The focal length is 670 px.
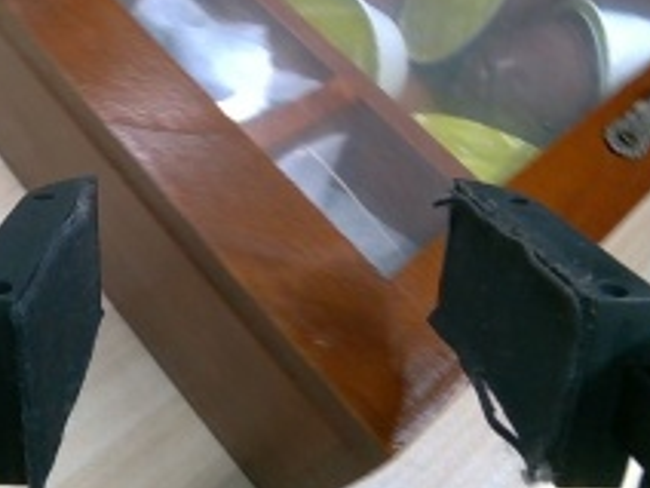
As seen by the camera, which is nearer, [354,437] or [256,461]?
[354,437]

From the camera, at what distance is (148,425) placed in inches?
6.13

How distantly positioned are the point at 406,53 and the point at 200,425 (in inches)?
4.24

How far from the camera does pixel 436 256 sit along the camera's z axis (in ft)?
0.396

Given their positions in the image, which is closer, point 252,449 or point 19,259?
point 19,259

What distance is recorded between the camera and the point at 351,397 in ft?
0.368

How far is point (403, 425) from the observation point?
4.38 inches

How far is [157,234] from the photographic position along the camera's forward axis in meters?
0.130

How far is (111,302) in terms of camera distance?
0.166 m

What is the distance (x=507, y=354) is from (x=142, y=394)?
98 millimetres

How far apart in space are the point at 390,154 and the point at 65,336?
9.2cm

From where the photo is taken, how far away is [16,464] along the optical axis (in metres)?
0.066

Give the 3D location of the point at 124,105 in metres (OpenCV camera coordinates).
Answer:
(-0.040, -0.027, 0.126)

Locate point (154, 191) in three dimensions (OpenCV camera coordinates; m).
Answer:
(-0.032, -0.010, 0.122)

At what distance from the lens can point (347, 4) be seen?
0.596ft

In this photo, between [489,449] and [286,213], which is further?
[489,449]

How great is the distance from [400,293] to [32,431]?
6.3 cm

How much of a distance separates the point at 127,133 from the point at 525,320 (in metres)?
0.078

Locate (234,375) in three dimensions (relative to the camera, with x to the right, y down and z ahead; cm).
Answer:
(-1.9, 2.7, 13.5)

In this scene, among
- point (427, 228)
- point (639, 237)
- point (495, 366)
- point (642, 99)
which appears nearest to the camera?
point (495, 366)

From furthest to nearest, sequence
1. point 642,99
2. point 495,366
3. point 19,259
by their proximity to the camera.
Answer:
point 642,99 > point 495,366 > point 19,259

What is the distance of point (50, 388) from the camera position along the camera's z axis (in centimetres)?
7.1

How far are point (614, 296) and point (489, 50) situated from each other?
0.127 meters
